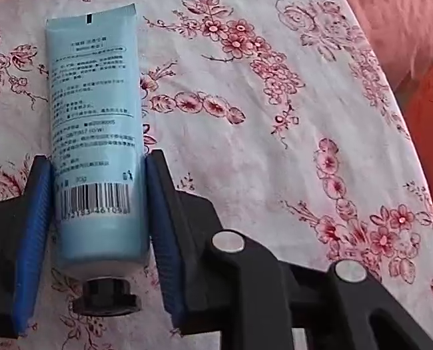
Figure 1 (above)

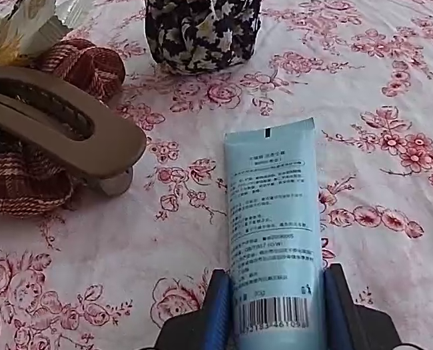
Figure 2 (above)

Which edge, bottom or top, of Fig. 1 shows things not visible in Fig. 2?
Bottom.
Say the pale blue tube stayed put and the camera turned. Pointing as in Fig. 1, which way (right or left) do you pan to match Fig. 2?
Left.
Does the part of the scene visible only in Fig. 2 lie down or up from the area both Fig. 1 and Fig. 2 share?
Up.
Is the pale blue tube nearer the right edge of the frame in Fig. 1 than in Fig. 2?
No.
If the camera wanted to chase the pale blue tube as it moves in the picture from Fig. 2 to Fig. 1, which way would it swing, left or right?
Left.
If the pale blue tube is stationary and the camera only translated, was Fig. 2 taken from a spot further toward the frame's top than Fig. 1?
Yes.
